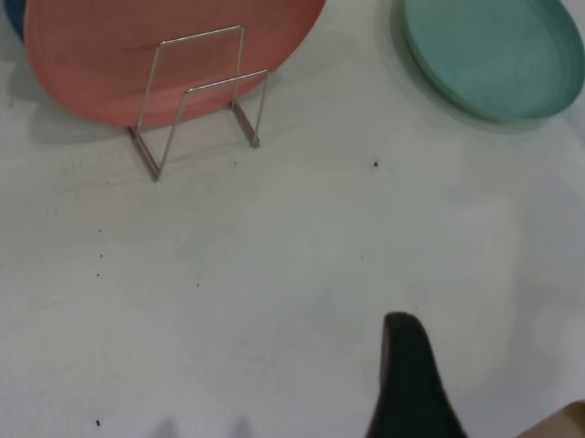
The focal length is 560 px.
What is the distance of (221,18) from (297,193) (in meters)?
0.140

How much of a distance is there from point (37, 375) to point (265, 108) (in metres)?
0.257

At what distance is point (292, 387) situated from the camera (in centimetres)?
38.7

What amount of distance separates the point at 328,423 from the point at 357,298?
9.3 centimetres

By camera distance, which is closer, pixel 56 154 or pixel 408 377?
pixel 408 377

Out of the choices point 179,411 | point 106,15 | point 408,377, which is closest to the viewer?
point 408,377

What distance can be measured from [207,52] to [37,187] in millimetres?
150

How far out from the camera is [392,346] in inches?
4.25

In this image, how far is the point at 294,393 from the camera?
1.267ft

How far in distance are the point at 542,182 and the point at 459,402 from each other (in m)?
0.224

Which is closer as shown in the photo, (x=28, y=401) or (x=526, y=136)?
(x=28, y=401)

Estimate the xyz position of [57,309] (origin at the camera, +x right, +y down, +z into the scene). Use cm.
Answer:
(-15.5, 5.4, 36.1)

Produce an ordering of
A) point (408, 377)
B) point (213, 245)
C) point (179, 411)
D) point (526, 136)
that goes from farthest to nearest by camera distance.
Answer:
point (526, 136), point (213, 245), point (179, 411), point (408, 377)

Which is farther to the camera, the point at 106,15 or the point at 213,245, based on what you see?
the point at 213,245

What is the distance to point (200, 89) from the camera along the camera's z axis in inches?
16.09

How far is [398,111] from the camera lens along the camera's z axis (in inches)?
19.59

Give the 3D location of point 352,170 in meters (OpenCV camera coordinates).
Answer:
(0.044, -0.046, 0.463)

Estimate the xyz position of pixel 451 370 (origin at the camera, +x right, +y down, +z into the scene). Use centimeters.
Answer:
(11.5, 11.0, 42.6)

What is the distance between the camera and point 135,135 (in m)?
0.416

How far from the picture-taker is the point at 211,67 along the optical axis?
1.351 ft

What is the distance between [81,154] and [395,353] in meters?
0.351

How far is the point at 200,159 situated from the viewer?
1.401 feet

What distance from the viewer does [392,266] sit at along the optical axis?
0.442m
